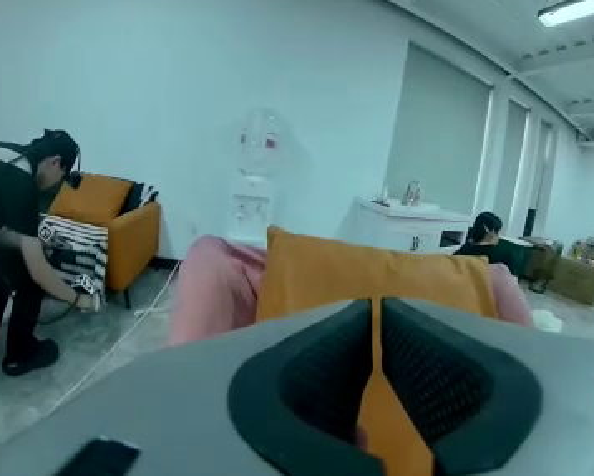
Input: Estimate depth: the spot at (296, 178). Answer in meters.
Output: Somewhere near 2.221 m.
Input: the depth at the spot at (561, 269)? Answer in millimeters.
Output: The depth is 2188 mm.
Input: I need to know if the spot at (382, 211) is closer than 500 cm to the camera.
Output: Yes
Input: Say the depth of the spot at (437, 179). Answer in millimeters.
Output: Maybe 2598 mm.
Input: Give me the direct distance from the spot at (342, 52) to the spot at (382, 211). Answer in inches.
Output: About 60.5 in, straight-line.
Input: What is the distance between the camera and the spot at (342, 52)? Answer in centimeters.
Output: Roughly 189.7 cm from the viewpoint.
